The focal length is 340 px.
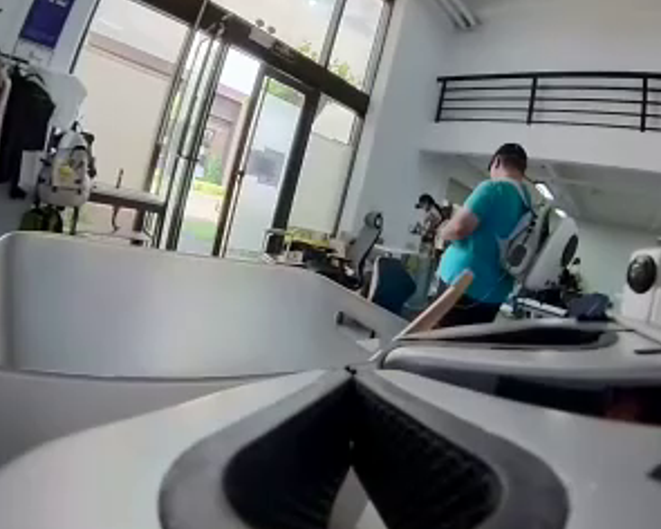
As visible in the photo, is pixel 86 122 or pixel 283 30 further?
pixel 283 30

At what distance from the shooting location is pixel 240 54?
301.5 centimetres

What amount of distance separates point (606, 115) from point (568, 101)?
0.540 metres

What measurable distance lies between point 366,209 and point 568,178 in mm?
3139

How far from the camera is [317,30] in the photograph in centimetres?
349.2

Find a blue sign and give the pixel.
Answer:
(45,19)

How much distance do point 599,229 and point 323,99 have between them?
242.16 inches

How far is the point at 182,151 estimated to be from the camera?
8.025 feet

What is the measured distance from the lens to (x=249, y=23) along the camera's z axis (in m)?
2.834

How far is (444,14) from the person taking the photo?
440.2 cm

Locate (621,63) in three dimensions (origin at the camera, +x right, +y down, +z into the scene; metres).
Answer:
(3.762, -2.406, 2.970)

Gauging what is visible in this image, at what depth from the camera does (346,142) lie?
170.27 inches

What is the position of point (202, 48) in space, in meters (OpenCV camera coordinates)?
(-1.250, -2.018, 2.689)

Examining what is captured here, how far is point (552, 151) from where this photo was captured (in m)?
3.623

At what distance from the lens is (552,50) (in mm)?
3578

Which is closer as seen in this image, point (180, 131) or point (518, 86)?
point (180, 131)

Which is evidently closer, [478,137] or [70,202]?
[70,202]

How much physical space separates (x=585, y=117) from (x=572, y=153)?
58.8cm
